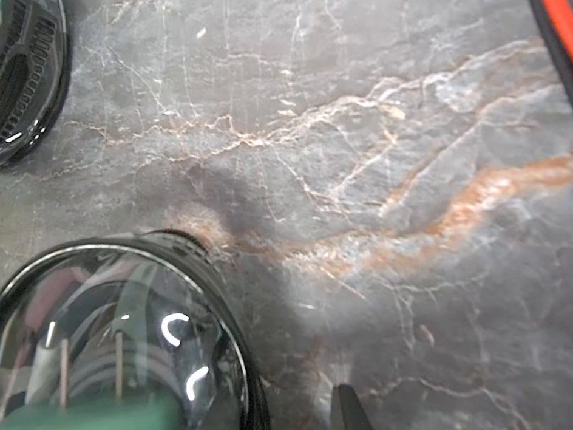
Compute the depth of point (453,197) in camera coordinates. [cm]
9.7 cm.
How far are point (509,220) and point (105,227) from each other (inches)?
4.9 in.
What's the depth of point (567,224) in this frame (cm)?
8.7 cm.
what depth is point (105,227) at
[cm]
14.4 cm.
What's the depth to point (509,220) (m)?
0.092 m.
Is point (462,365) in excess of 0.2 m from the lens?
Nope.
